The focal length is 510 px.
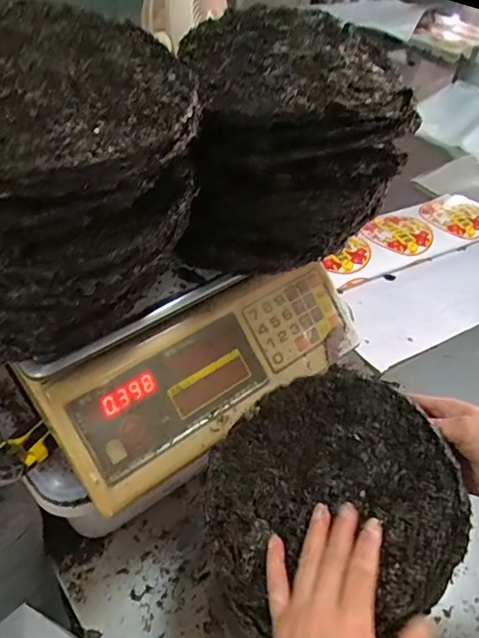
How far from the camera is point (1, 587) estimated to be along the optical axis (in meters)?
0.522

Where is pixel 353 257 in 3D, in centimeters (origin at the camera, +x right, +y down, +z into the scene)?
(20.0, -10.8, 89.1)

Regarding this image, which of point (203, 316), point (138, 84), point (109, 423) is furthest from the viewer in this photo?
point (203, 316)

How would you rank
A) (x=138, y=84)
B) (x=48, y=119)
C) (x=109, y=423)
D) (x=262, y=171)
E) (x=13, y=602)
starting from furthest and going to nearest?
(x=13, y=602) > (x=109, y=423) > (x=262, y=171) > (x=138, y=84) > (x=48, y=119)

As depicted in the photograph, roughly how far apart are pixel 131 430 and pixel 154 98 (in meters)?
0.271

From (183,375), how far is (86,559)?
265 millimetres

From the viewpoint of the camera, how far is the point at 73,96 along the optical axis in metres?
0.319

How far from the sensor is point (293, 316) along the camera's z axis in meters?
0.530

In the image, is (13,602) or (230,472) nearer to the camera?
(230,472)

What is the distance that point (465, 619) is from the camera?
0.548m

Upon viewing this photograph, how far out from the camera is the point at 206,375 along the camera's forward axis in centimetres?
48.3

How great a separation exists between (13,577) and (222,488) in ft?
0.908

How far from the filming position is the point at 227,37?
442 mm

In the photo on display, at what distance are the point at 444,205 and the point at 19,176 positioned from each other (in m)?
0.977

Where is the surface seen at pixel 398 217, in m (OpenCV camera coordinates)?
(0.317, -0.202, 1.006)

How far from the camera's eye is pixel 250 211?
42.6 cm

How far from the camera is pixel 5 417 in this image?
1.678 ft

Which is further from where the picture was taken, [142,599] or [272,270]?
[142,599]

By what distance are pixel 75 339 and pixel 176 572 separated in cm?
31.9

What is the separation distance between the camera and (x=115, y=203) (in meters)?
0.324

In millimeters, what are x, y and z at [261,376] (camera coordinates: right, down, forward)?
(22, 57, 504)

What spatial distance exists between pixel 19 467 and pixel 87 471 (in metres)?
0.074

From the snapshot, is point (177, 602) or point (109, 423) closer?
point (109, 423)
